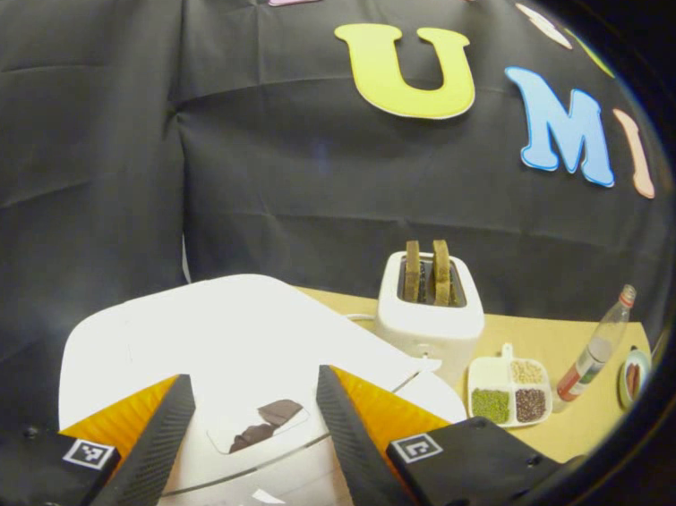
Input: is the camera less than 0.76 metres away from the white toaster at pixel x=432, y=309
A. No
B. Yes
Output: B
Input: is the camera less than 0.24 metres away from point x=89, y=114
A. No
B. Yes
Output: A
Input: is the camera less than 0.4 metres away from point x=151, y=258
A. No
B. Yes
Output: A
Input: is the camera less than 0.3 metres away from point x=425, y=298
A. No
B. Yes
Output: A
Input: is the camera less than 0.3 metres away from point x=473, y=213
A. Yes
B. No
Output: B
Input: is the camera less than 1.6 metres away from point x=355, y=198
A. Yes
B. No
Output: A
